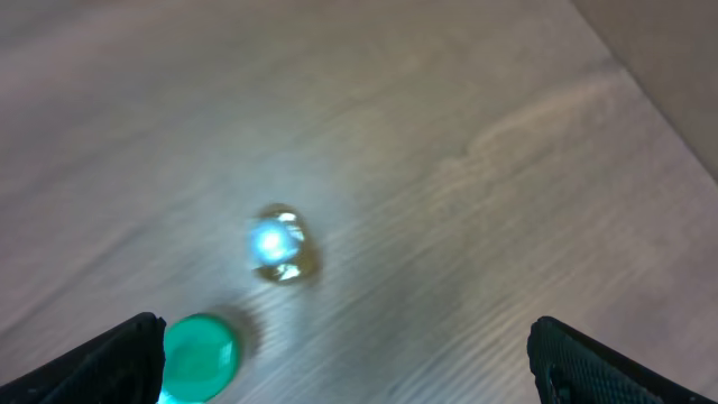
does the camera sit more than 97 cm from the spot at pixel (669, 18)
(A) No (B) Yes

(A)

From where this photo was taken, how far away is the spot at pixel (279, 155)?
(A) 20.2 cm (B) 41.2 cm

(B)

How far does the spot at pixel (673, 62) lie from the point of view of this shot?
(A) 73.5 cm (B) 42.5 cm (C) 24.6 cm

(B)

What's the z-distance of the spot at pixel (327, 85) from the camera?
(A) 90.6 cm (B) 43.4 cm (C) 20.8 cm

(B)

How far are the spot at pixel (645, 225) and the spot at pixel (279, 155) from each other?
(A) 11.2 cm (B) 22.3 cm (C) 44.4 cm

(C)

Work out how far the spot at pixel (307, 182) is from the camera's viewpoint.
(A) 40.9 cm (B) 26.6 cm

(A)

